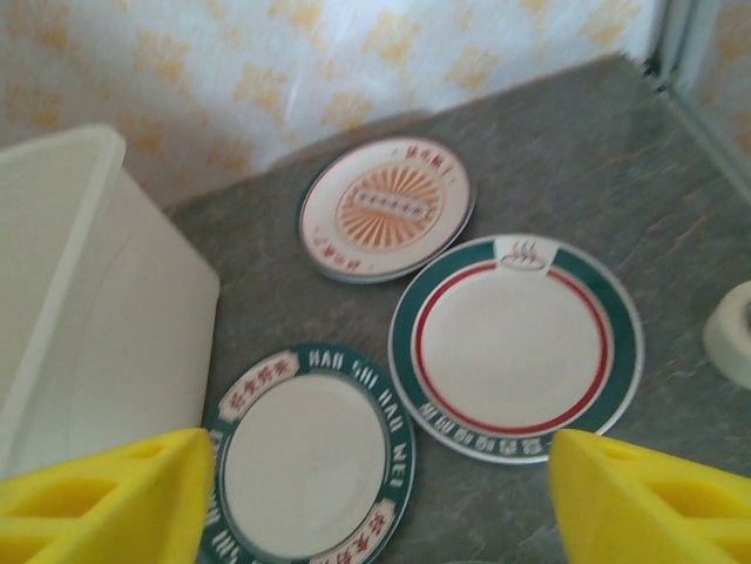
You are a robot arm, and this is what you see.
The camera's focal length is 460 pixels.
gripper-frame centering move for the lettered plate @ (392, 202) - Right by 1.2 cm, then down by 6.0 cm.
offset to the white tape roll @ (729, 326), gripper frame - Right by 21.8 cm, then down by 7.9 cm, then forward by 17.4 cm.
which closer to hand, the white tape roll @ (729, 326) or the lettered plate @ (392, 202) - The white tape roll.
